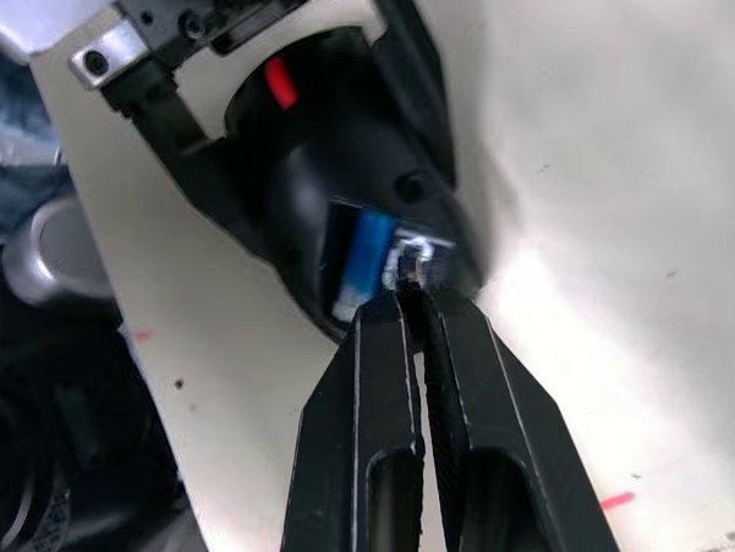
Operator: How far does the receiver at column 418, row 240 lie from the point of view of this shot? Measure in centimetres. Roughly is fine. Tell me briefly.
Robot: The camera sees the receiver at column 418, row 240 at a depth of 13 centimetres.
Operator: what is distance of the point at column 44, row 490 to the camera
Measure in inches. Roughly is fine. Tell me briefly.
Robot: The range from the camera to the point at column 44, row 490 is 11 inches.
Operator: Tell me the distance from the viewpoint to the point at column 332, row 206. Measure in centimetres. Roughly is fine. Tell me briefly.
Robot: The point at column 332, row 206 is at a depth of 14 centimetres.
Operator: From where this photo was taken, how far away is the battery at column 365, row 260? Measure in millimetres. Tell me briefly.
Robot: The range from the camera to the battery at column 365, row 260 is 139 millimetres.
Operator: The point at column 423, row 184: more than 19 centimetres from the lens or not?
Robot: no
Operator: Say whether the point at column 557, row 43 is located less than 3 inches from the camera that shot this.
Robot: no
